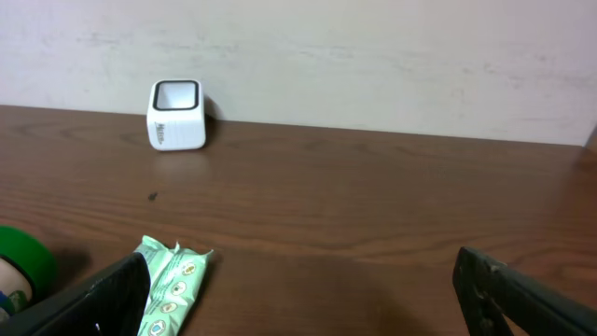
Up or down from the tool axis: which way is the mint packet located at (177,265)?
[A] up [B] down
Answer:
[B]
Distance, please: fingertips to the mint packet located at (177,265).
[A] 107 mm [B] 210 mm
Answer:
[B]
